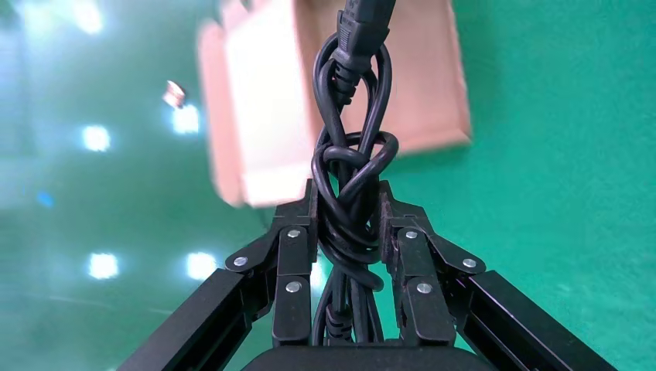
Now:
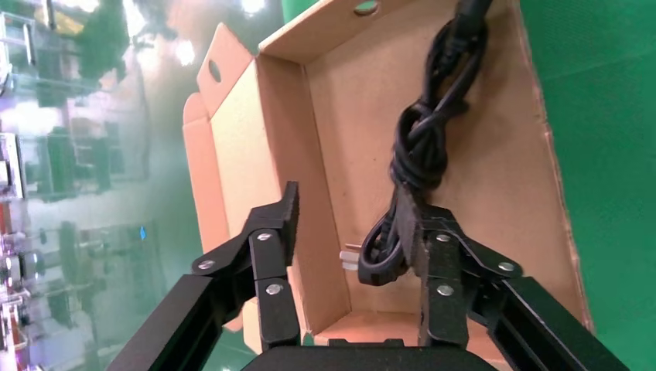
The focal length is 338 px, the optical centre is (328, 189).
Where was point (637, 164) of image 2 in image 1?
[482, 68]
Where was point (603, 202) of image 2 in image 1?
[468, 86]
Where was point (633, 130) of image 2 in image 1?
[481, 52]
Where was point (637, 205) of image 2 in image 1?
[481, 87]
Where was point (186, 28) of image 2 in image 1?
out of view
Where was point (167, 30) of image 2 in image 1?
out of view
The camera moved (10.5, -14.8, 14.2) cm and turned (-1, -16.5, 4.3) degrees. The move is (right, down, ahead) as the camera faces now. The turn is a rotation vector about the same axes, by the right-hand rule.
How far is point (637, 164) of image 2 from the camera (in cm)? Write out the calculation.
In image 1: (482, 68)
Lens distortion: small
Corrected for the turn = (482, 68) rotated by (1, 16.5, -4.3) degrees = (611, 18)
Disparity in y = 18 - 164 = -146 px
Pixels from centre = 18 - 189 = -171 px
Depth = (focal length × move down - pixels from centre × move ahead) / disparity = (338 × (-14.8) - (-171) × 14.2) / (-146) = (-5002.4 - (-2428.2)) / (-146) = -2574.2 / (-146) = 17.6 cm
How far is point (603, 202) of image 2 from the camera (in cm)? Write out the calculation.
In image 1: (468, 86)
Lens distortion: small
Corrected for the turn = (468, 86) rotated by (1, 16.5, -4.3) degrees = (592, 43)
Disparity in y = 43 - 202 = -159 px
Pixels from centre = 43 - 189 = -146 px
Depth = (focal length × move down - pixels from centre × move ahead) / disparity = (338 × (-14.8) - (-146) × 14.2) / (-159) = (-5002.4 - (-2073.2)) / (-159) = -2929.2 / (-159) = 18.4 cm
